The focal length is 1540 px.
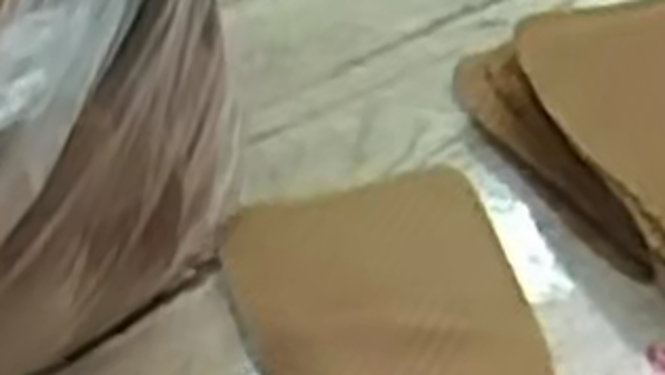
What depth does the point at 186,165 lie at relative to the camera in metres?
0.509

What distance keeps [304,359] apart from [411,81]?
0.141 m

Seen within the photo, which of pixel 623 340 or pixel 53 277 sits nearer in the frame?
pixel 53 277

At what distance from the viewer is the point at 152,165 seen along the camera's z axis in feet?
1.551

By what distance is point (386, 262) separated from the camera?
1.722 ft

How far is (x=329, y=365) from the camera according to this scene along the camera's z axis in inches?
19.35

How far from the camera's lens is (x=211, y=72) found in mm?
525

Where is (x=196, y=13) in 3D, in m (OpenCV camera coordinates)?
(-0.045, -0.057, 0.503)

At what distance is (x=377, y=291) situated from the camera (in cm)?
51.4

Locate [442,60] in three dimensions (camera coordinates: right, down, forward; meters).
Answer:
(0.042, -0.049, 0.601)

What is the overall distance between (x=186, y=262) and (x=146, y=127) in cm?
7.3

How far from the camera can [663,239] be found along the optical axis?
0.497m

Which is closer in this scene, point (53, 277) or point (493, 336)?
point (53, 277)

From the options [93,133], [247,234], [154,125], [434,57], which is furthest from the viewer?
[434,57]

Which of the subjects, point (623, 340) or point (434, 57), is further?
point (434, 57)

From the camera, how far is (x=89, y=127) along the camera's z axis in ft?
1.325

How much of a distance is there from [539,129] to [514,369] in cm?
9.5

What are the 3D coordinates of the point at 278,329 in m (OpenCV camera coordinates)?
(-0.018, 0.046, 0.502)

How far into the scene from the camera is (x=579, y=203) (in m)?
0.534

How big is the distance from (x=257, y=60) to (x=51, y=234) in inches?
8.25

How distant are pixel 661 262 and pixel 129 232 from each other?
0.558ft

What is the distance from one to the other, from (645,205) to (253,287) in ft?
0.425

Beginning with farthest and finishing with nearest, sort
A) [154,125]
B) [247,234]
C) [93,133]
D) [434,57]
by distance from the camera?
[434,57]
[247,234]
[154,125]
[93,133]
